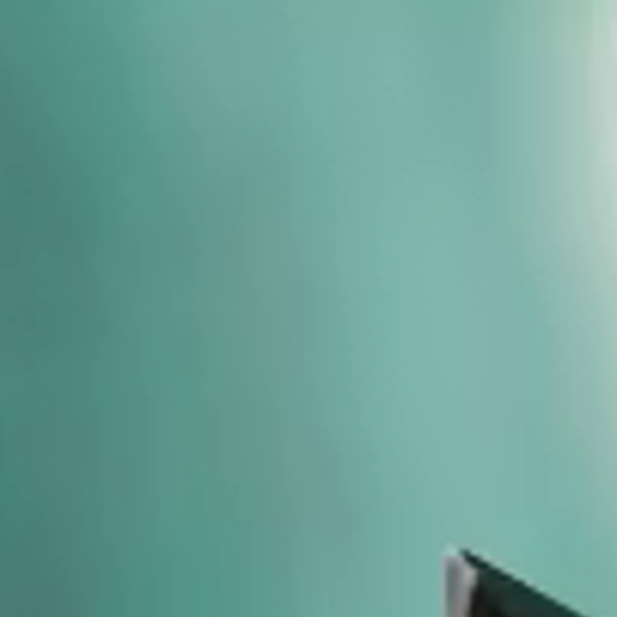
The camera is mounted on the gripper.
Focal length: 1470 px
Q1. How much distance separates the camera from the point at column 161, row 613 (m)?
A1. 0.309

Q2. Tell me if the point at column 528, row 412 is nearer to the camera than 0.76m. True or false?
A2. true

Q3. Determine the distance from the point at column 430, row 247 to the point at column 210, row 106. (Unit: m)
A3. 0.059

